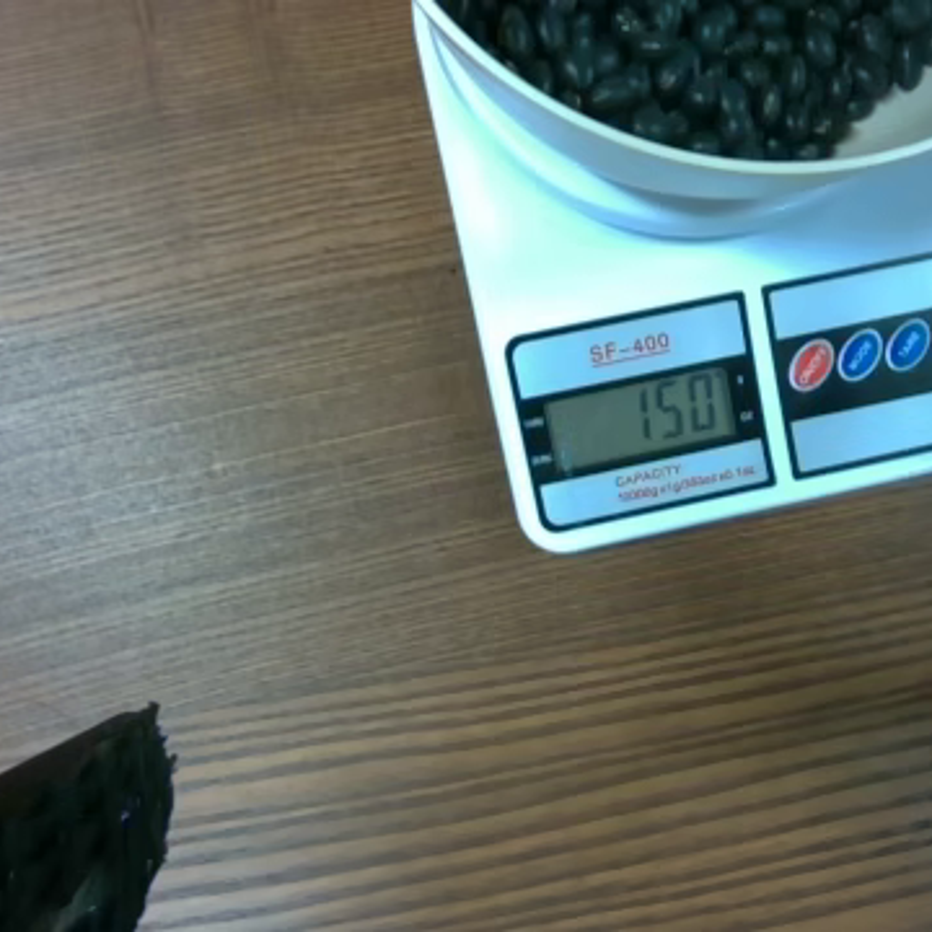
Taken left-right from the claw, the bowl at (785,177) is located 3.8 cm right.
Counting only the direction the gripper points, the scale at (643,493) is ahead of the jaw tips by 14.0 cm.
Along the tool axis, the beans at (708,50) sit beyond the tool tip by 15.3 cm.
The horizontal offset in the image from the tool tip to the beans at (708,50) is 3.1 cm right.
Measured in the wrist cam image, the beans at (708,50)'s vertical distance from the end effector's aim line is 7.4 cm up.
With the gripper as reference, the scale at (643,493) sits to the right.
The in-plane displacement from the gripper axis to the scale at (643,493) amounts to 1.8 cm right and 3.9 cm down.
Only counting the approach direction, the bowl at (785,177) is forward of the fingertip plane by 9.1 cm.
